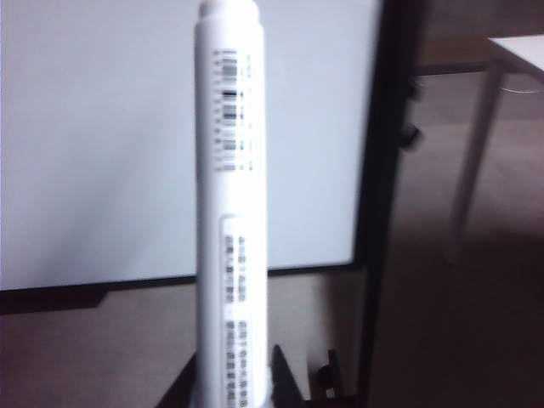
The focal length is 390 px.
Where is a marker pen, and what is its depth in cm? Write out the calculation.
Pixel: (230, 212)
Edge pixels: (196, 203), (266, 204)
Span in the image = √((266 − 196)² + (204 − 203)²) = 70 px
Actual span ≈ 1.4 cm
Distance from the camera = focal length × actual span ÷ span in the image = 390 × 1.4 ÷ 70 = 7.8 cm
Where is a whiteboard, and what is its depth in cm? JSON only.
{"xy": [102, 152], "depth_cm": 38.7}
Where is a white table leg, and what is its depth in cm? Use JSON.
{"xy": [476, 144], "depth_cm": 120.8}
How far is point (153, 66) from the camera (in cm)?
34.1
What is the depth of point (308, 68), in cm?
34.6
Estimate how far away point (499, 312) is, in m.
1.252
